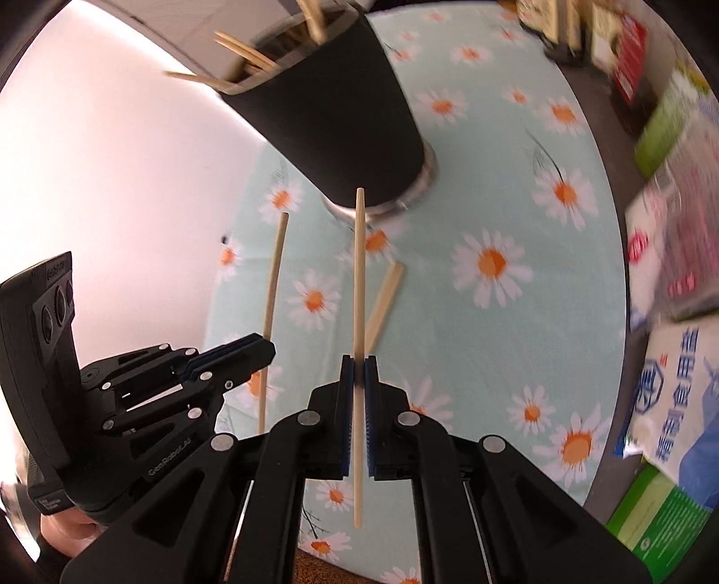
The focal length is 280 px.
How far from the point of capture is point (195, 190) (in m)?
1.241

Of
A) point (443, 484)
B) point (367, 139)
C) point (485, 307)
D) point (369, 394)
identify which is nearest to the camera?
point (443, 484)

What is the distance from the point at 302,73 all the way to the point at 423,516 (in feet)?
0.568

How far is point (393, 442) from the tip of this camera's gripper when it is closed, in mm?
57

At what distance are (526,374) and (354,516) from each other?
18.4cm

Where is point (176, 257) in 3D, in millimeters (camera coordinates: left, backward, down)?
(949, -1222, -215)

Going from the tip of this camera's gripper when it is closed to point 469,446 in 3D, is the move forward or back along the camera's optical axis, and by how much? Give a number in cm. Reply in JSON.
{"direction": "back", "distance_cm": 5.9}

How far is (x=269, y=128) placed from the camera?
139mm

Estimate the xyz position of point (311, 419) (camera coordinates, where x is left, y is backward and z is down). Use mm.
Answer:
(14, -77, 37)

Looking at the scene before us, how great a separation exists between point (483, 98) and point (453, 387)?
0.961ft

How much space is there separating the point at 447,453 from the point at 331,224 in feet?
0.762

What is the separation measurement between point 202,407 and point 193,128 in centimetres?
161.3

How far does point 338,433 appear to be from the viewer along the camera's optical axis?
0.247 ft

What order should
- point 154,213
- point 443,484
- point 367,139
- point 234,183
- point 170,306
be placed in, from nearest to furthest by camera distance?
1. point 443,484
2. point 367,139
3. point 154,213
4. point 170,306
5. point 234,183

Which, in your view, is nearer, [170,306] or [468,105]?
[468,105]

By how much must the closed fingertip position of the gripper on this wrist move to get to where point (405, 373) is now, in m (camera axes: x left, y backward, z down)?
(-0.036, -0.074, 0.021)

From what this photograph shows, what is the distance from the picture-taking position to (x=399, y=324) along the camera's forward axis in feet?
0.699

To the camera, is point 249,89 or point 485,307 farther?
point 485,307

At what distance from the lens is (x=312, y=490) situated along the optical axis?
0.693 ft

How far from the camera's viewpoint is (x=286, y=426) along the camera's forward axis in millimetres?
74

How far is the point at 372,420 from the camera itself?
8.0cm

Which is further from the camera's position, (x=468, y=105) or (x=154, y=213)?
(x=154, y=213)

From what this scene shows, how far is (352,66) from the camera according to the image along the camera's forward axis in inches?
4.22

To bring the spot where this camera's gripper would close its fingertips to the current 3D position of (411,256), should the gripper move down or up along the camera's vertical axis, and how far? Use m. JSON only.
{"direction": "up", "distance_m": 0.070}

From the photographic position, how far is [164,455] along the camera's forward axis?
0.071 metres

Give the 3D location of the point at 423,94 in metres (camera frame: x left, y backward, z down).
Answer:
(-0.078, -0.250, -0.237)

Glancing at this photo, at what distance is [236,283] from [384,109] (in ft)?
0.800
